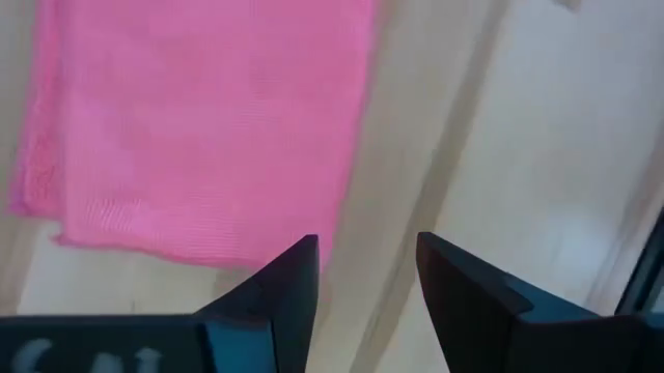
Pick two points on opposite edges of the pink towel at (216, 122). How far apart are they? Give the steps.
Real size: about 15.7 cm
Edges: (31, 97), (355, 142)
Size in the image = sqrt((355 - 31)^2 + (142 - 97)^2) = 327 px
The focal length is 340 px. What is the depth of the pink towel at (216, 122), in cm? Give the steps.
Distance from the camera = focal length * real size / size in the image = 340 * 15.7 / 327 = 16.3 cm
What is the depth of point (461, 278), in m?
0.075
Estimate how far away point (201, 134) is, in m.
0.168
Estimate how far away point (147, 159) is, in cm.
16.7
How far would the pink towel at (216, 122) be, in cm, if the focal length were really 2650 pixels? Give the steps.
Distance from the camera = focal length * real size / size in the image = 2650 * 15.7 / 327 = 127.2 cm
